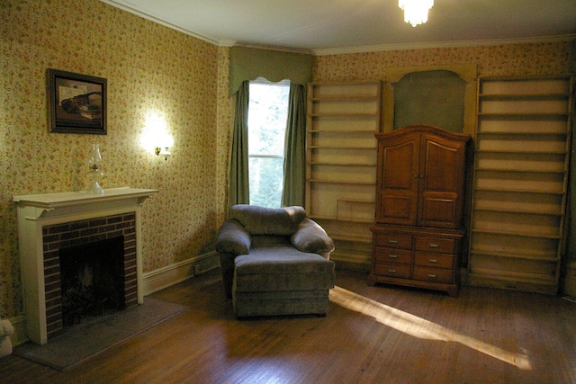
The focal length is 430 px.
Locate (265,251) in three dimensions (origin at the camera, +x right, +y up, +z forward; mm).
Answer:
(-214, -555, 4043)

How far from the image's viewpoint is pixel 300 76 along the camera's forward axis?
5086 millimetres

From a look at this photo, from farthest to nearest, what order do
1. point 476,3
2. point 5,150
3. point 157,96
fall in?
point 157,96 > point 476,3 > point 5,150

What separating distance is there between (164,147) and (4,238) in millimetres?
1652

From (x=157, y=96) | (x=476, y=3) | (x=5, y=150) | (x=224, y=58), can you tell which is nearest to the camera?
(x=5, y=150)

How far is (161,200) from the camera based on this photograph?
4.29m

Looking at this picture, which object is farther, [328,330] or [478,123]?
[478,123]

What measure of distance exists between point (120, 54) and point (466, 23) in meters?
3.11

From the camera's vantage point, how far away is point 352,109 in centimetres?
507

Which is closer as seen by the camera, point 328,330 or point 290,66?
point 328,330

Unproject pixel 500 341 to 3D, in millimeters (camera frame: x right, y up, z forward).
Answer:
(1594, -1119, 3242)

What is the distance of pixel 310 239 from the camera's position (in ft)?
13.1

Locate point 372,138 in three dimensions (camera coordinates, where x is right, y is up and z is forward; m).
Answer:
(0.97, 0.61, 4.99)

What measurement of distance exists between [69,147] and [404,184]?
10.1ft

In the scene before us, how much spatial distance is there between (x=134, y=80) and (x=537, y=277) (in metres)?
4.41

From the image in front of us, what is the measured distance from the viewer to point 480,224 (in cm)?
463

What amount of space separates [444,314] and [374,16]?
2.68 metres

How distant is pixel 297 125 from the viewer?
16.9ft

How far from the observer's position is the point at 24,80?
2965 millimetres

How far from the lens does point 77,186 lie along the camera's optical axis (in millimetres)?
3393

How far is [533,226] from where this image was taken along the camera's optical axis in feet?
14.7

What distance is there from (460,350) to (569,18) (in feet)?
9.74

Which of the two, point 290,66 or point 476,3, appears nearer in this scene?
point 476,3
